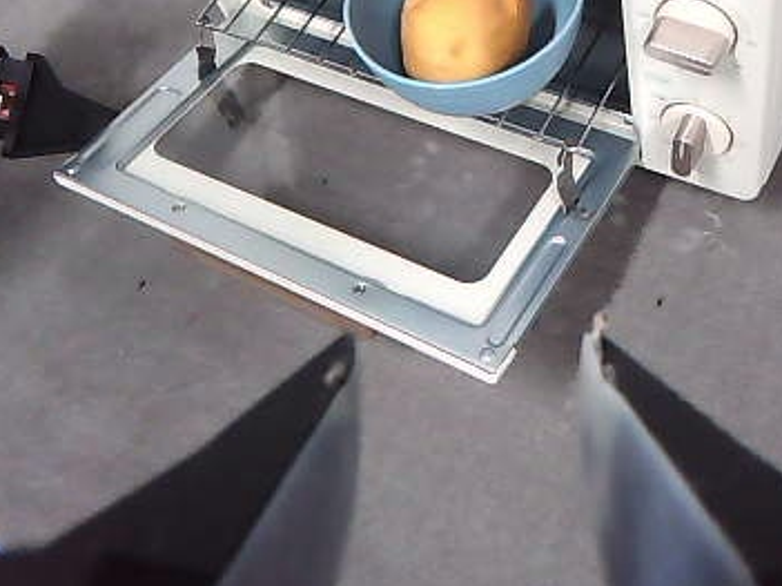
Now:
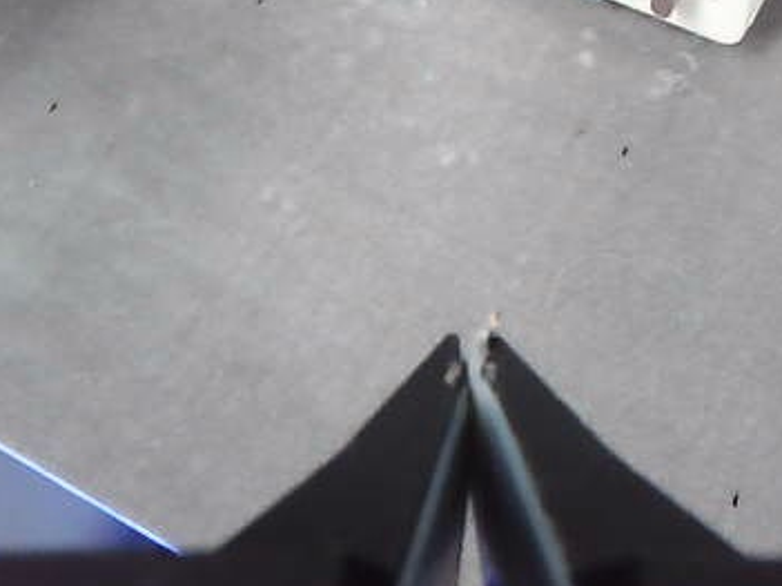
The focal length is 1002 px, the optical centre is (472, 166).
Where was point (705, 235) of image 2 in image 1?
[739, 376]
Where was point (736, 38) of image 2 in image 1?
[752, 195]
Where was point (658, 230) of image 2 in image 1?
[695, 374]
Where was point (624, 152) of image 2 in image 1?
[660, 302]
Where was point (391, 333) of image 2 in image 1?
[448, 479]
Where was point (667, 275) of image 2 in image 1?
hidden
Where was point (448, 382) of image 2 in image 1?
on the gripper
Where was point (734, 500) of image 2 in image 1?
out of view
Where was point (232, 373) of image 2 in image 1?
hidden
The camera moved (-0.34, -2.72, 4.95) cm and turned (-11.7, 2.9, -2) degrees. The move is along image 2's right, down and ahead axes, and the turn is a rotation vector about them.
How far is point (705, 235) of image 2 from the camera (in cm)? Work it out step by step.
Same point in image 1: (739, 376)
Lens distortion: small
Corrected for the turn = (739, 376) rotated by (11.7, -2.9, 2) degrees = (676, 175)
Shift in y = 175 - 235 = -60 px
Pixels from centre = 175 - 166 = 9 px
Depth = (focal length * move down - pixels from centre * move ahead) / shift = (1002 * (-2.72) - 9 * 4.95) / (-60) = (-2725.44 - 44.55) / (-60) = -2769.99 / (-60) = 46.2 cm
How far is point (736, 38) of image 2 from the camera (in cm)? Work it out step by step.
Same point in image 1: (752, 195)
Lens distortion: small
Corrected for the turn = (752, 195) rotated by (11.7, -2.9, 2) degrees = (704, -2)
Shift in y = -2 - 38 = -40 px
Pixels from centre = -2 - 166 = -168 px
Depth = (focal length * move down - pixels from centre * move ahead) / shift = (1002 * (-2.72) - (-168) * 4.95) / (-40) = (-2725.44 - (-831.6)) / (-40) = -1893.84 / (-40) = 47.3 cm
